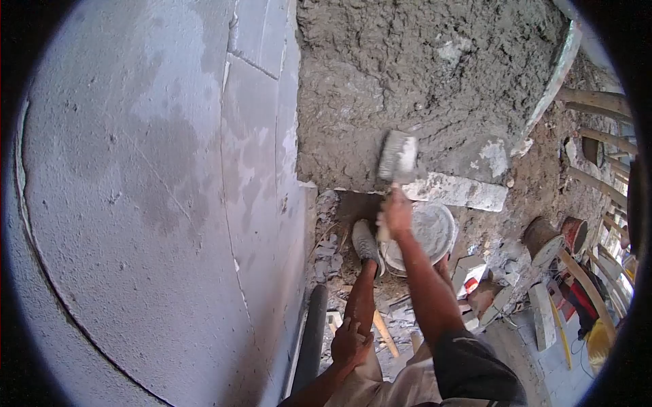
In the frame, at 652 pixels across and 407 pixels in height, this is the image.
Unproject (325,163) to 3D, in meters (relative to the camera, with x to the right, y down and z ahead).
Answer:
(0.001, -0.120, 0.562)

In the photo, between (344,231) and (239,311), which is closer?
(239,311)

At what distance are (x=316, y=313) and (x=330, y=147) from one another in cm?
69.4

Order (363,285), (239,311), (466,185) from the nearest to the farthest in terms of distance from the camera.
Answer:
(239,311) → (466,185) → (363,285)

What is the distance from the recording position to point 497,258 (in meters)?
0.88

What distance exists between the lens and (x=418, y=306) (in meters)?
0.35

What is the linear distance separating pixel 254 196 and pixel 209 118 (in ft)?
0.52

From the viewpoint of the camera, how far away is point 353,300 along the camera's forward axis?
67.2cm

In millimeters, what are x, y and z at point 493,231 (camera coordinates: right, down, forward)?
(866, 126, 809)

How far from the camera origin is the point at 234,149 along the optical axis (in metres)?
0.23

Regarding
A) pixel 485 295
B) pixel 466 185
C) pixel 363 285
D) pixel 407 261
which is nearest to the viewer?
pixel 407 261

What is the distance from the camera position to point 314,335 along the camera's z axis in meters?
0.72

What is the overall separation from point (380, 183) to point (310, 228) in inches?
17.01

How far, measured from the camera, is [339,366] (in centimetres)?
41.6

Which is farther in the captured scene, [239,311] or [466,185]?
[466,185]

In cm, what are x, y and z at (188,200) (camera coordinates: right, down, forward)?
(-11.7, -0.6, 15.1)

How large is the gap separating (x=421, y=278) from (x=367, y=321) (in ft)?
1.12

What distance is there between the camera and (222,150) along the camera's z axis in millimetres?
200

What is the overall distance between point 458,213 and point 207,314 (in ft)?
3.20

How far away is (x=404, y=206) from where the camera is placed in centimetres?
46.3

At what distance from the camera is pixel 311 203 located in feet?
2.85

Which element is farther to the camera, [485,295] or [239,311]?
[485,295]

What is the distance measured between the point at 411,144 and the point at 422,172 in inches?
3.84
